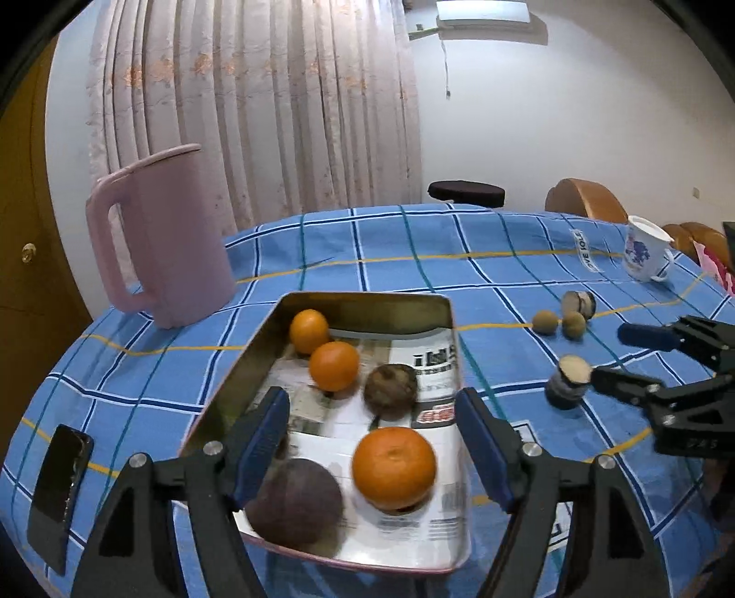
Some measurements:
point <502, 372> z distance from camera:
20.9 cm.
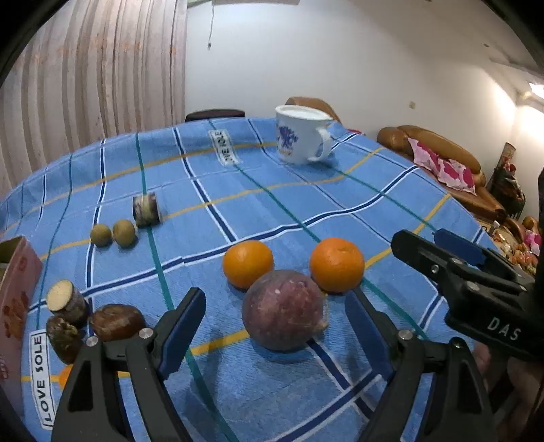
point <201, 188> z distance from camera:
26.6 cm.
